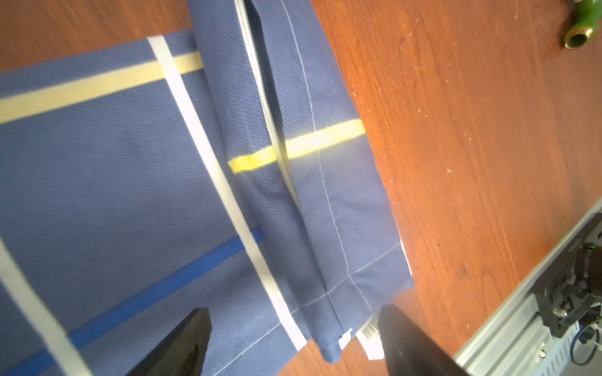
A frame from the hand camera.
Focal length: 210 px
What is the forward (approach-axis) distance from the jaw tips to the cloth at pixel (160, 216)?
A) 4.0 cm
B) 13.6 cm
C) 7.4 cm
A)
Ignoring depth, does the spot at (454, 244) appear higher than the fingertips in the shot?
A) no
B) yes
B)
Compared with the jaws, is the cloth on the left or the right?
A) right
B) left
B)
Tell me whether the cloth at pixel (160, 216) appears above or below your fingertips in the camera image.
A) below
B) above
B)
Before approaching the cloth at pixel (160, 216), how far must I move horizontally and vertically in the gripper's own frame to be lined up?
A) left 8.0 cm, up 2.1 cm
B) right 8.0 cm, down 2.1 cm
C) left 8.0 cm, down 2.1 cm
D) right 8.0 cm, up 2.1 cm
A)
